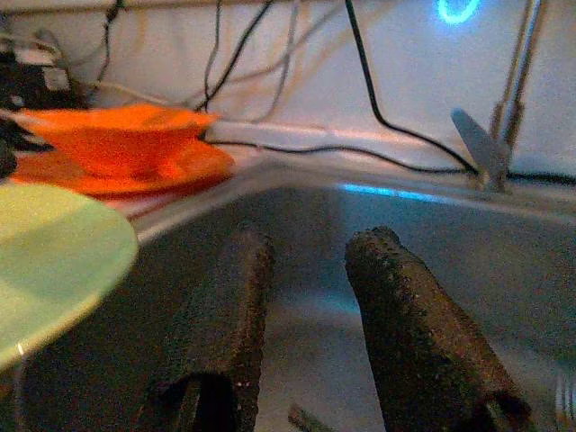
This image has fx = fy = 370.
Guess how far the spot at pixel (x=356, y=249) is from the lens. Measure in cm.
Roughly 9.6 cm.

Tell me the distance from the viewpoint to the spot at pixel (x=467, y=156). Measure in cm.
Looks like 41.3 cm.

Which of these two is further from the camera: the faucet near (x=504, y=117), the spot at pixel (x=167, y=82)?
The farther one is the spot at pixel (x=167, y=82).

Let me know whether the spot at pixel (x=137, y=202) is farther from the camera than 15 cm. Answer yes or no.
yes

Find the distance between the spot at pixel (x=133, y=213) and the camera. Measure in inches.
Somewhere near 11.7 in.

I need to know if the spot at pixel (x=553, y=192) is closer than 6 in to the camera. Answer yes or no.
no

